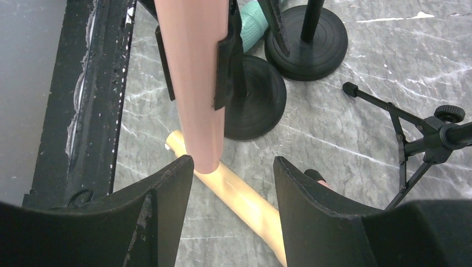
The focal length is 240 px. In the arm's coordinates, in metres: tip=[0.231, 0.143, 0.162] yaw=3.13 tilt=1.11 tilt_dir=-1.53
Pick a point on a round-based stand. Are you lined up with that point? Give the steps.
Round-based stand: at (254, 110)
Going straight down, the gripper lands at: (251, 177)
Offset right in the picture ≈ 0.006 m
Offset up in the picture ≈ 0.082 m
Picture right, in the arm's axes = (cos(yaw), sin(yaw)) = (cos(3.13), sin(3.13)) = (-1.000, 0.012)
Picture up, in the arm's axes = (-sin(yaw), cos(yaw)) = (-0.012, -1.000)
Move = offset right × picture right + offset up × picture up = 0.006 × (-1.000, 0.012) + 0.082 × (-0.012, -1.000) = (-0.007, -0.082) m
New position = tip + move = (0.231, 0.143) + (-0.007, -0.082) = (0.224, 0.061) m
Distance to move = √((-0.007)² + (-0.082)²) = 0.082 m
Lined up (within 0.02 m)? 0.082 ≥ 0.02, so no
